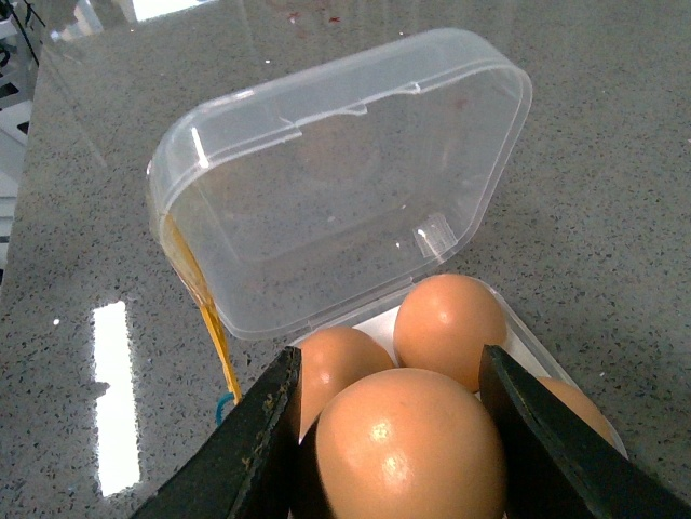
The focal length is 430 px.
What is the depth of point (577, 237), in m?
0.236
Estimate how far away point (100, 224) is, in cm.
28.9
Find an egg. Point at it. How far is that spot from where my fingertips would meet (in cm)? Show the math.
Where the fingertips would meet: at (380, 361), depth ≈ 10.0 cm
Egg: at (410, 448), depth ≈ 7.2 cm
Forward = object depth − fingertip depth = 7.2 − 10.0 = -2.8 cm
Right of the fingertips ≈ 0.3 cm
Down from the fingertips ≈ 0.8 cm
Total distance = √(forward² + right² + down²) = √((-2.8)² + 0.3² + 0.8²) = 2.9 cm
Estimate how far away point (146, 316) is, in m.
0.235
